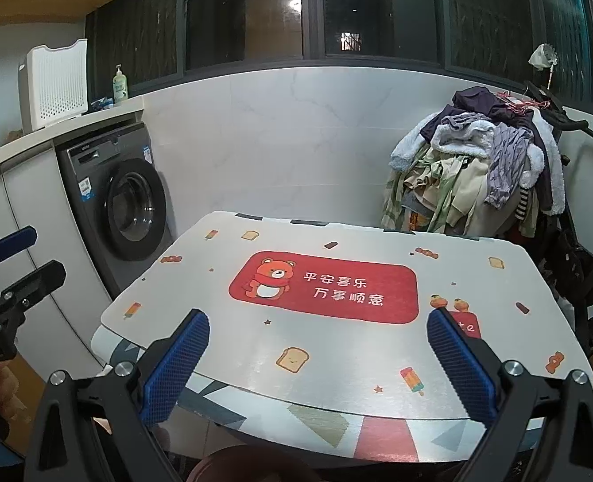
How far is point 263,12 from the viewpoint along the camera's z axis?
1.070m

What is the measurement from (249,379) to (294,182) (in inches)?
44.46

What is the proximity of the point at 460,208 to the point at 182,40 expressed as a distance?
1610 mm

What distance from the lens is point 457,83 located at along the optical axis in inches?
40.38

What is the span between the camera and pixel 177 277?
0.594 m

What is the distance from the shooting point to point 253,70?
1104 mm

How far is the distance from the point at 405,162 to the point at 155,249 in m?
1.271

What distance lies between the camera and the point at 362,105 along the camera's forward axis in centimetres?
115.5

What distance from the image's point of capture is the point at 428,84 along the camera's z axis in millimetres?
1059

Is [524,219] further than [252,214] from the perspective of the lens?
No

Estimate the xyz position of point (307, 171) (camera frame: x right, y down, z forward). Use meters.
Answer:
(0.051, -0.351, 1.344)

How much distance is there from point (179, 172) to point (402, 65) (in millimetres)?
1307

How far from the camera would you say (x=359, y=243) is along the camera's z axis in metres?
0.672

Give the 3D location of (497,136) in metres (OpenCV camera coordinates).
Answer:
(0.692, -0.365, 0.707)

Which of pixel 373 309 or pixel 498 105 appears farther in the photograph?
pixel 498 105

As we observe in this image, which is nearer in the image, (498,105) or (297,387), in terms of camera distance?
(297,387)

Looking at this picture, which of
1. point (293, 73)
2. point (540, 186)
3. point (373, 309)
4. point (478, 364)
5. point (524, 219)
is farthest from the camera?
point (293, 73)

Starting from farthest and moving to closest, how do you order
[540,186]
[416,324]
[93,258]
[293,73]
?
[293,73]
[93,258]
[540,186]
[416,324]

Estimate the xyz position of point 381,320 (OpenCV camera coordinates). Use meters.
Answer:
(0.148, 0.141, 0.453)

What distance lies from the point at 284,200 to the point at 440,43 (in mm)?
1280

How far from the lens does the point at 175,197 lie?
1451 millimetres

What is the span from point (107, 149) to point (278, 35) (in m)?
1.012

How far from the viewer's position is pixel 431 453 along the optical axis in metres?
0.238
